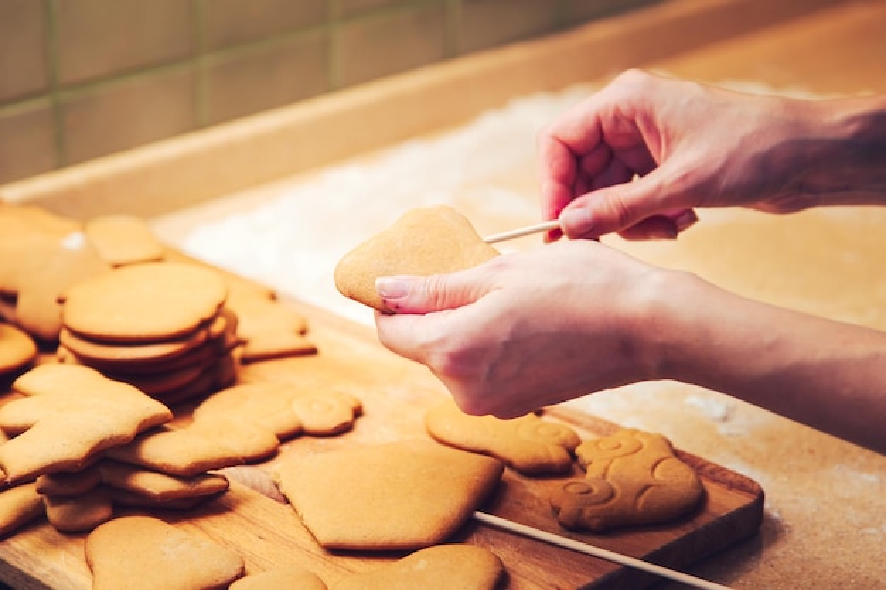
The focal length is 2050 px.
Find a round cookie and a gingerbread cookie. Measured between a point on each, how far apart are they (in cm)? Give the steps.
Round cookie: pixel (143, 302), depth ≈ 115.9 cm
Gingerbread cookie: pixel (385, 494), depth ≈ 106.3 cm
Offset in the image plane ≈ 17.1 cm
Depth offset = 115.9 - 106.3 = 9.6 cm
Distance = √(offset in the image plane² + depth offset²) = √(17.1² + 9.6²) = 19.6 cm
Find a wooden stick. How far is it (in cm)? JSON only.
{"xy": [524, 231], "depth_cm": 110.4}
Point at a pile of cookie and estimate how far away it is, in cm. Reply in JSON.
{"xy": [153, 328], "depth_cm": 112.6}
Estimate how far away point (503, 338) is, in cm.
99.1
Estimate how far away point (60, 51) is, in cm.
140.9
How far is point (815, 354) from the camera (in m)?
0.973
